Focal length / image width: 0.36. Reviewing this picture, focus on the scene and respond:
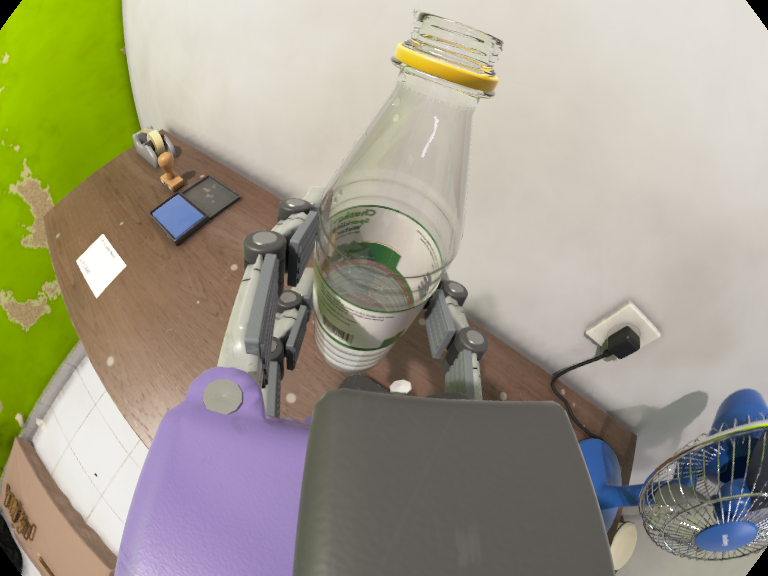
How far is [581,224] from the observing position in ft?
0.775

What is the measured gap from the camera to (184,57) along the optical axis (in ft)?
1.050

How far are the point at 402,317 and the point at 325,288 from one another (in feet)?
0.120

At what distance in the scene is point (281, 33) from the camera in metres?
0.236

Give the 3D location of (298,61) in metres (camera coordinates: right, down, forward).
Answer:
(-0.109, -0.289, 0.262)

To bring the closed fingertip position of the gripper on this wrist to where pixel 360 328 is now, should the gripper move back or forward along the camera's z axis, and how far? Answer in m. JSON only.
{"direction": "back", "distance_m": 0.024}

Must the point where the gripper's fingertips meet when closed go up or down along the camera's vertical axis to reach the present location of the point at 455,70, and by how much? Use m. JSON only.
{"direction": "up", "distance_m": 0.044}

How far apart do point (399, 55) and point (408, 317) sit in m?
0.105

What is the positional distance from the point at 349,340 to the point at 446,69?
12.8 centimetres

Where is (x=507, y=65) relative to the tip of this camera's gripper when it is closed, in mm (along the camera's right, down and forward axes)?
(115, -188, 19)

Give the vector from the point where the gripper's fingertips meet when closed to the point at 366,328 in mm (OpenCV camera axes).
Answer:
(-2, 27, -25)

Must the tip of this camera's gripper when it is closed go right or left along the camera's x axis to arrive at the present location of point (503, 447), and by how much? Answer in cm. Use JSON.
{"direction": "right", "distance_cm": 1.8}

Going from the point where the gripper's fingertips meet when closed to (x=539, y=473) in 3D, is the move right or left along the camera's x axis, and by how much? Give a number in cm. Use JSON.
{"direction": "right", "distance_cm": 2.2}

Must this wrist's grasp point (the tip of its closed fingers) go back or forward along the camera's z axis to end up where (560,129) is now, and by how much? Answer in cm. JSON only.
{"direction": "forward", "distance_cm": 3.4}

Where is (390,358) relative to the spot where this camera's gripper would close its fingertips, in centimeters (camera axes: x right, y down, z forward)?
(1.5, 9.8, 19.6)

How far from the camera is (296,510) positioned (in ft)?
0.094

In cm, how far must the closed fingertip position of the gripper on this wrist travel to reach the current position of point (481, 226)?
21.0

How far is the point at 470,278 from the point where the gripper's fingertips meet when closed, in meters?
0.257

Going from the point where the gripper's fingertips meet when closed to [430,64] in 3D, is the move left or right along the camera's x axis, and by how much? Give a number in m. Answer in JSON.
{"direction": "right", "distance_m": 0.018}

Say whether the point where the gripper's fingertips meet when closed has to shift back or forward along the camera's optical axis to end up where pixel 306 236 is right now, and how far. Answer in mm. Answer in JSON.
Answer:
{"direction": "back", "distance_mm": 55}
